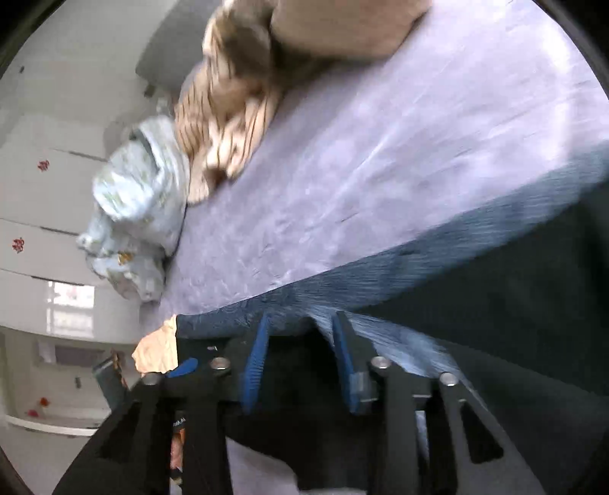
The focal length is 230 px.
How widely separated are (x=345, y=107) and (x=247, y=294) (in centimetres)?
24.4

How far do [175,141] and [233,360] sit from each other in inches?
22.84

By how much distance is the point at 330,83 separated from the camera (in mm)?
238

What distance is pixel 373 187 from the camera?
0.181 m

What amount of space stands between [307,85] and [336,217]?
9.01 inches

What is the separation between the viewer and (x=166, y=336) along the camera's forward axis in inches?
17.80

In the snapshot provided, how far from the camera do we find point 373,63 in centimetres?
19.2

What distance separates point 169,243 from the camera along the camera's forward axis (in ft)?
1.548

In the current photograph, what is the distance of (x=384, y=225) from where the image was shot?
0.174m

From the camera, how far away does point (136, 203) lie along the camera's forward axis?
1.134 ft

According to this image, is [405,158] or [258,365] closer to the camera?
[258,365]

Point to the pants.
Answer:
(476,305)

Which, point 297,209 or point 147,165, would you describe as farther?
point 147,165

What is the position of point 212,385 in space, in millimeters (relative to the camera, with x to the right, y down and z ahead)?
(-28, 40, 64)

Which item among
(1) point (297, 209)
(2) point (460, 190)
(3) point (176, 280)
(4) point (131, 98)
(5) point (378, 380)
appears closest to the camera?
(5) point (378, 380)

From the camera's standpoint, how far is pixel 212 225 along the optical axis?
371 mm

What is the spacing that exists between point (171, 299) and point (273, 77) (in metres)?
0.494

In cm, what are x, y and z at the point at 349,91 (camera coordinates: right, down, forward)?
(5.5, -18.7, 21.0)
